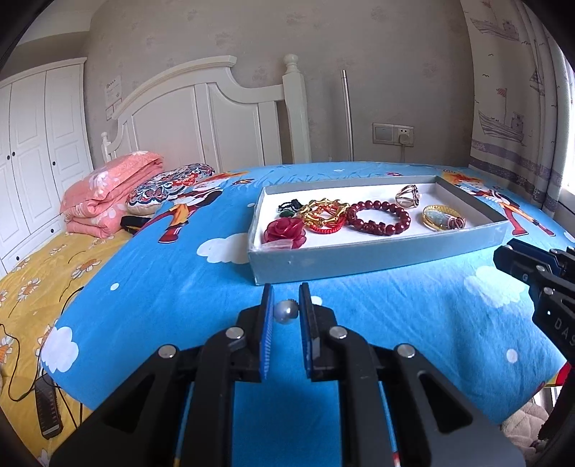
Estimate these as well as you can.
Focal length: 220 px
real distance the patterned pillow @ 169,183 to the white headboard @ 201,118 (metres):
0.462
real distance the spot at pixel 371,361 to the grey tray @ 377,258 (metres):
0.122
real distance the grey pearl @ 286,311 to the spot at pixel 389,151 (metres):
0.892
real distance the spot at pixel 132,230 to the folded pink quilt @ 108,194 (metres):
0.265
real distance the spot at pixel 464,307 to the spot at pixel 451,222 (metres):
0.118
